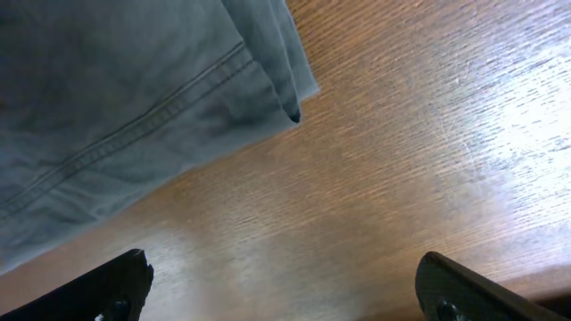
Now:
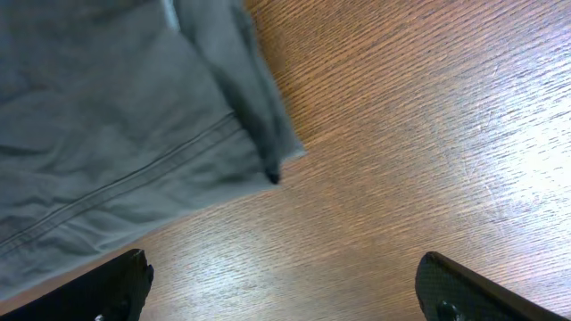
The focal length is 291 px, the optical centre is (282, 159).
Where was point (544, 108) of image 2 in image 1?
[524, 57]
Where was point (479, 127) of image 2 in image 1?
[457, 80]
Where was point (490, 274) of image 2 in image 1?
[467, 234]
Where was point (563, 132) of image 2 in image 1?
[542, 83]
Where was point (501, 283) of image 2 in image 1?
[479, 243]
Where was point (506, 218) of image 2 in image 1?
[484, 176]
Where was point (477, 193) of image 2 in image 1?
[455, 152]
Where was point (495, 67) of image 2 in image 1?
[474, 12]
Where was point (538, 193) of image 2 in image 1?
[516, 150]
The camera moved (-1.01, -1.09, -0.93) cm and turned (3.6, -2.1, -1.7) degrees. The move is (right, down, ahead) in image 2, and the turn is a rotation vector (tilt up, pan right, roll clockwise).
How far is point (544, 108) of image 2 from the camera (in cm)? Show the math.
Match in image 1: (524, 57)
Lens distortion: small
With the camera's turn undone = (524, 57) rotated by (-3.6, 2.1, 1.7) degrees = (540, 82)
Parallax in y = 82 - 108 = -26 px
Pixels from centre = 82 - 159 = -77 px
Depth = (focal length * move down - pixels from centre * move ahead) / parallax = (291 * (-1.09) - (-77) * (-0.93)) / (-26) = (-317.19 - 71.61) / (-26) = -388.8 / (-26) = 15.0 cm
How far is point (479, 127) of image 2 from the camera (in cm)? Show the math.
Match in image 1: (457, 80)
Lens distortion: small
With the camera's turn undone = (457, 80) rotated by (-3.6, 2.1, 1.7) degrees = (471, 103)
Parallax in y = 103 - 127 = -24 px
Pixels from centre = 103 - 159 = -56 px
Depth = (focal length * move down - pixels from centre * move ahead) / parallax = (291 * (-1.09) - (-56) * (-0.93)) / (-24) = (-317.19 - 52.08) / (-24) = -369.27 / (-24) = 15.4 cm
